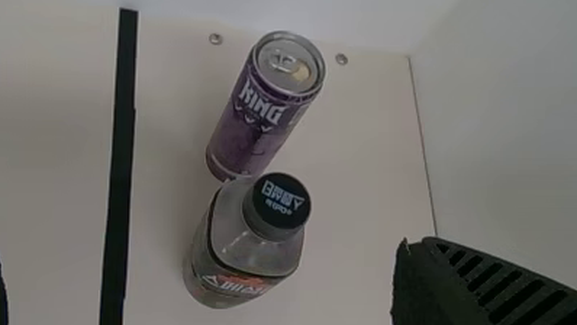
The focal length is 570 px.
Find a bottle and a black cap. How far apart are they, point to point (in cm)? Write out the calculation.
Bottle: pixel (247, 245), depth: about 36.4 cm
Black cap: pixel (276, 199), depth: about 34.6 cm
Gap across the image: about 3.4 cm
Depth gap = 36.4 - 34.6 = 1.8 cm
Total distance = sqrt(gap across the image^2 + depth gap^2) = sqrt(3.4^2 + 1.8^2) = 3.8 cm
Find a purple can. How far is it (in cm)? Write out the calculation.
Position in the image: (279, 83)
Edges: (232, 94), (295, 125)
Size in pixels = sqrt((295 - 232)^2 + (125 - 94)^2) = 70 px
Real size: about 5.2 cm
Distance from the camera = focal length * real size / size in pixels = 570 * 5.2 / 70 = 42.3 cm
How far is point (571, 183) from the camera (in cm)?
42.3
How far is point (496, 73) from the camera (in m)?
0.510
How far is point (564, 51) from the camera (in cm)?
43.7
